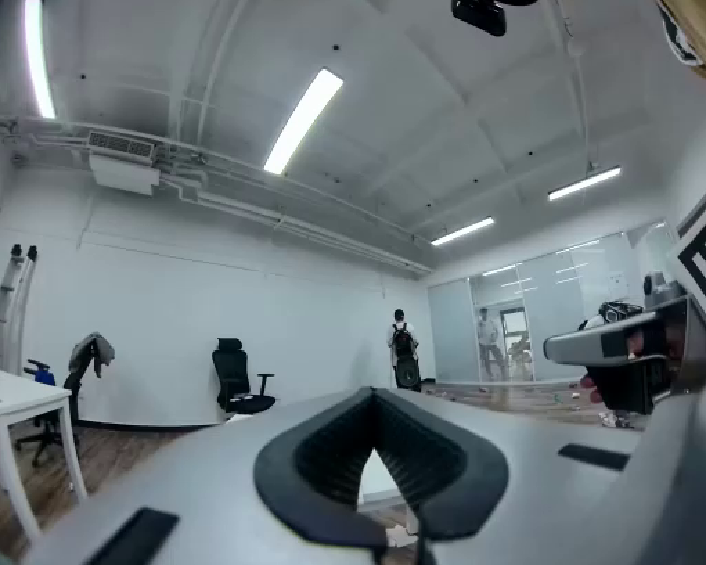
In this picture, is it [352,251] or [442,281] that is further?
[442,281]

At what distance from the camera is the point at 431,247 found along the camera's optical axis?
490.8 cm

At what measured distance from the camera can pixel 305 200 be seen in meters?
2.958

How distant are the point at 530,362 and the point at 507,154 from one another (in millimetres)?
3697

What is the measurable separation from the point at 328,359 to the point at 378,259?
2069mm

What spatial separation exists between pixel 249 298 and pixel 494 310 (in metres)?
4.393

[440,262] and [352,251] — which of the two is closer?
[352,251]

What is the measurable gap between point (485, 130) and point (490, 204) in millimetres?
1740

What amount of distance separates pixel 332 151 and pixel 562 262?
434.7 centimetres

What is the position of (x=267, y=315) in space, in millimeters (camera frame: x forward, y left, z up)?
(2783, 1178, -442)

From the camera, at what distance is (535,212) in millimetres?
3213

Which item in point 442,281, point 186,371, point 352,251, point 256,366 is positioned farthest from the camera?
point 442,281

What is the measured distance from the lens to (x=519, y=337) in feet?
10.447

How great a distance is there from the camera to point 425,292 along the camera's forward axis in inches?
197.94

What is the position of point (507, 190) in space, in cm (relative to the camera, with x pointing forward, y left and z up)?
(320.9, -291.0, 180.6)

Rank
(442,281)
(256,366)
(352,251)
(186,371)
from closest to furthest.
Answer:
1. (186,371)
2. (256,366)
3. (352,251)
4. (442,281)

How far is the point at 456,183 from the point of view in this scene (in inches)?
131.03

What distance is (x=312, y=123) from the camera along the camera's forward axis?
149.4 centimetres

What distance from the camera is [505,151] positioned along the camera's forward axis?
253.0 centimetres

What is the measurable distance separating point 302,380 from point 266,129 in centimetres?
335.8

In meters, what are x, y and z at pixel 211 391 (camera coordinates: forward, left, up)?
(2.066, 1.698, -1.259)

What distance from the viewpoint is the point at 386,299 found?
4.370 meters
